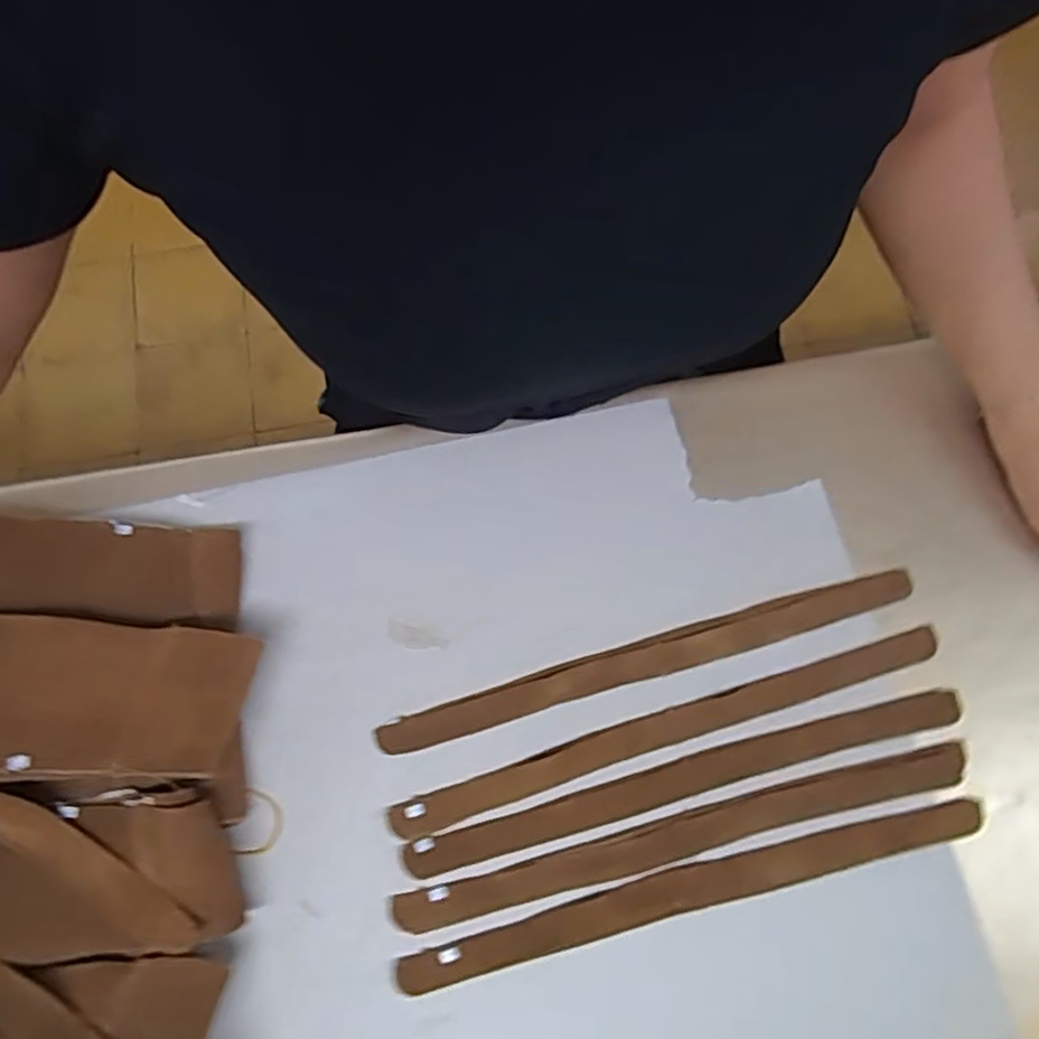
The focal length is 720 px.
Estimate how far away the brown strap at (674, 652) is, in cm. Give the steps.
Endpoints: (376, 742), (911, 579)
Physical size ~ 32.5 cm
Size in the image = sqrt((911 - 376)**2 + (742 - 579)**2) = 559 px
Depth = focal length * physical size / size in the image = 720 * 32.5 / 559 = 41.9 cm
